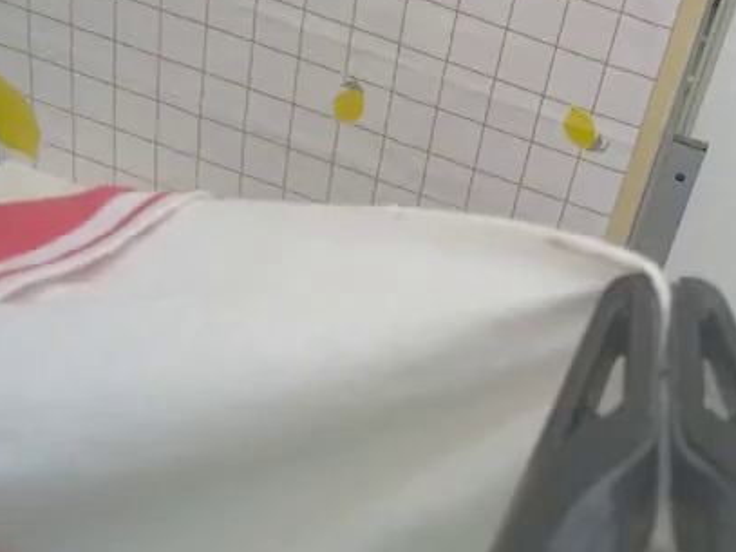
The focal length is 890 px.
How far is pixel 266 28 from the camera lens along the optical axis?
919 millimetres

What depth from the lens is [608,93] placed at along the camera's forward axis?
801mm

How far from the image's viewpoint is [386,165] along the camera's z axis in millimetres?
941

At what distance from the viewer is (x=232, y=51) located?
3.114 feet

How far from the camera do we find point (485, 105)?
0.86 meters

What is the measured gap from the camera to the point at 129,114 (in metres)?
1.04

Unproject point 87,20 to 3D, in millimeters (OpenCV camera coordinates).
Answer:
(-275, -262, 1004)

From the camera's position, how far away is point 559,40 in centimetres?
79.7

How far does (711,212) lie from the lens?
100.0 centimetres

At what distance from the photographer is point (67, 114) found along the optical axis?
1077 mm
